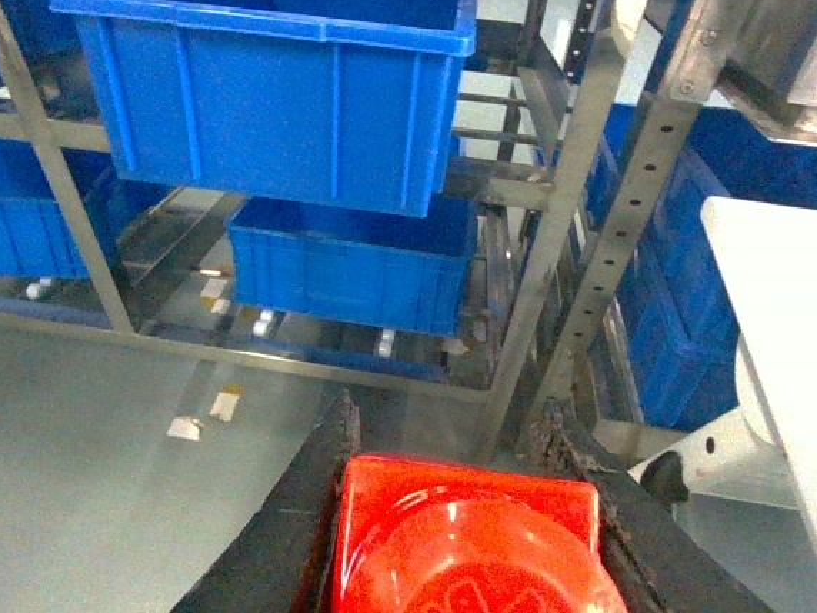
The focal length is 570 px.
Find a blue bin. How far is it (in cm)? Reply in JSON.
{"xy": [289, 76], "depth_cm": 47.7}
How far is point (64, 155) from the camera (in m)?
0.746
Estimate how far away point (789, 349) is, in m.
0.419
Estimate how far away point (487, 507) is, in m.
0.068
